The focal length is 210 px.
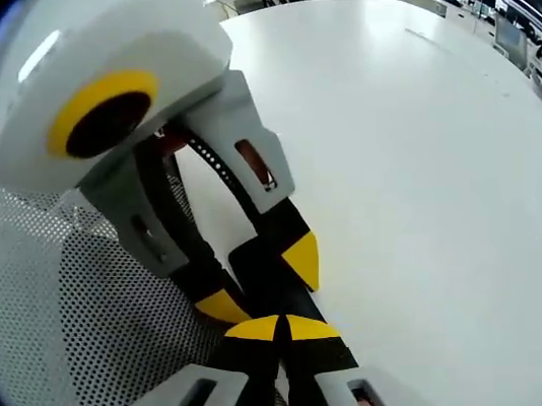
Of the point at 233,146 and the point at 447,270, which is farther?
the point at 447,270

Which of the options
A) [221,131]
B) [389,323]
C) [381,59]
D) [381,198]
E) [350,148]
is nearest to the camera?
[221,131]

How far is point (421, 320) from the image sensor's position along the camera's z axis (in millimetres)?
110

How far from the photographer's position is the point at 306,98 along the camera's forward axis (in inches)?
8.89

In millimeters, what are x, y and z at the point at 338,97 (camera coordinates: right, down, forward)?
(76, -123, 218)

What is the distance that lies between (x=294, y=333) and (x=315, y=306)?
0.050 metres

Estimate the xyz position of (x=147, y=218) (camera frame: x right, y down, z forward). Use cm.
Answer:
(-5.4, 0.6, 8.3)

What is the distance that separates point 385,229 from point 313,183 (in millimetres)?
69

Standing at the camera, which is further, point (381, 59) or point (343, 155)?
point (381, 59)

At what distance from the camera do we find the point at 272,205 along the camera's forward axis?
0.362 ft

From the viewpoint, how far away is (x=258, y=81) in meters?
0.263

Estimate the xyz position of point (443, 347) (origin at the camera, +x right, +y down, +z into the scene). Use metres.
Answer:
(0.131, 0.108, 0.094)

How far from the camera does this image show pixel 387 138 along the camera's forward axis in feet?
0.593

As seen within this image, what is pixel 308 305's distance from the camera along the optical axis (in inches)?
5.03

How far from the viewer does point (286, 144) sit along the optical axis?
19.9cm

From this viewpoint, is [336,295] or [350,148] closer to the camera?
[336,295]

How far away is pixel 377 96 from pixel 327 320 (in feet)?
0.787

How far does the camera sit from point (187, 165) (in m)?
0.212

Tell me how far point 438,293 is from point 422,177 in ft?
0.335

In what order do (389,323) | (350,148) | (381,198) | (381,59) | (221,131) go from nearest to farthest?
1. (221,131)
2. (389,323)
3. (381,198)
4. (350,148)
5. (381,59)

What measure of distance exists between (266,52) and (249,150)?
1.073 ft

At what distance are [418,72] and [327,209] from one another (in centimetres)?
28.6

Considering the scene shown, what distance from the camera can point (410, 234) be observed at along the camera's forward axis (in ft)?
0.456
